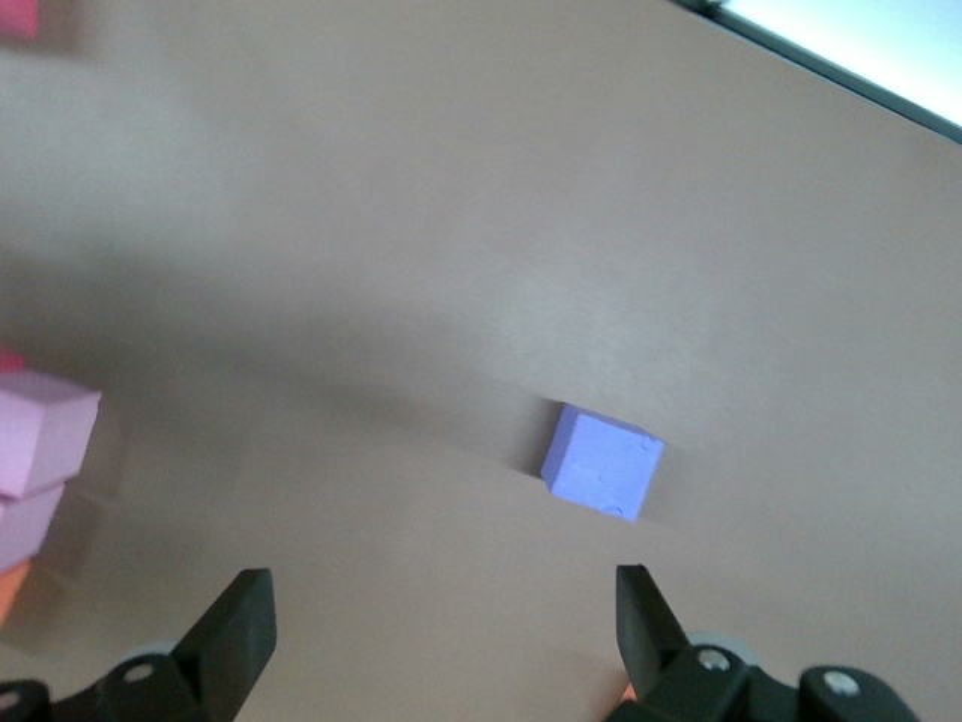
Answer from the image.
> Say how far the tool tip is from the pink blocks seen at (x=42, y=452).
around 36.2 centimetres
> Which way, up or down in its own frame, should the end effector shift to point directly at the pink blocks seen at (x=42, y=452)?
down
